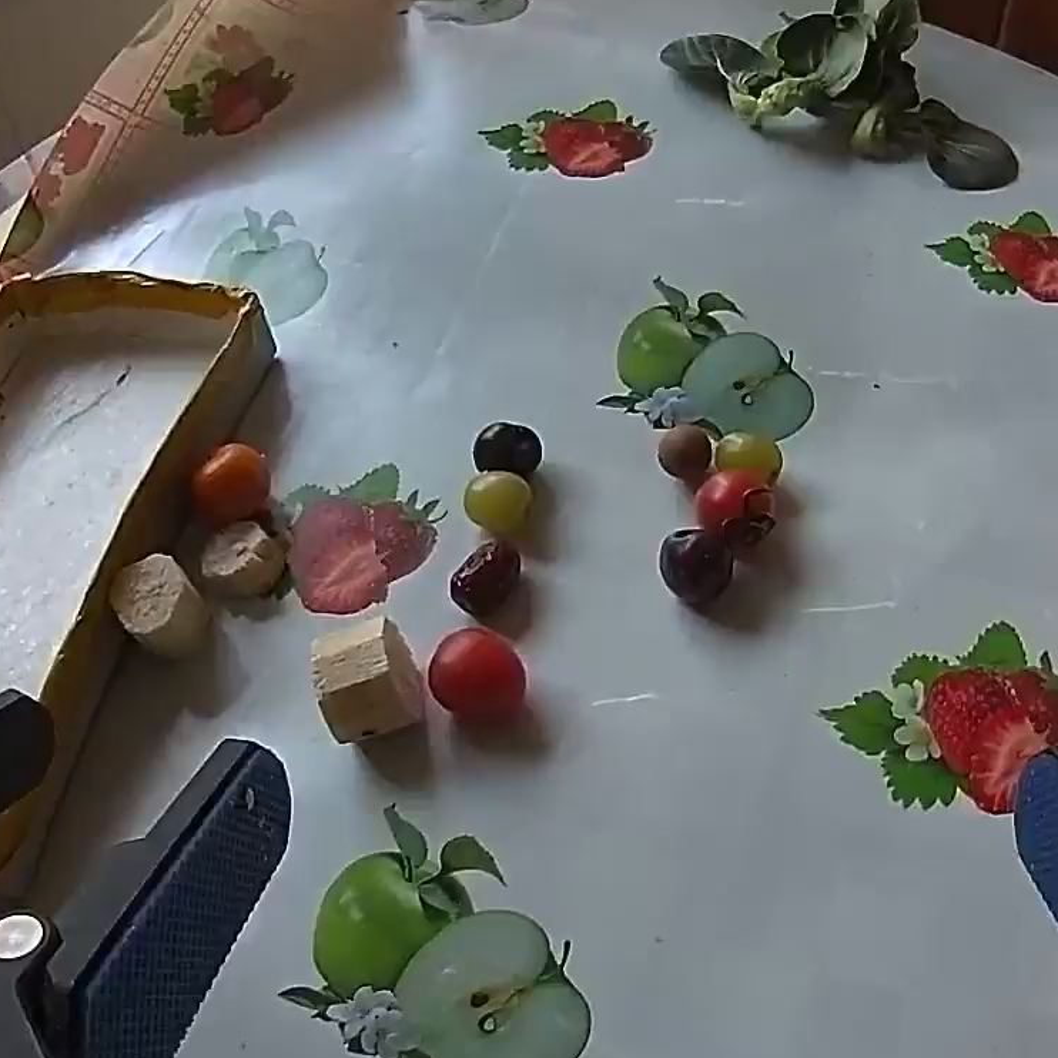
Measured from the camera, the yellow-rimmed white tray is 36cm away.
For the red tomato located at column 478, row 675, the width is 3cm.
From the lens, the red tomato located at column 478, row 675 is about 28cm away.
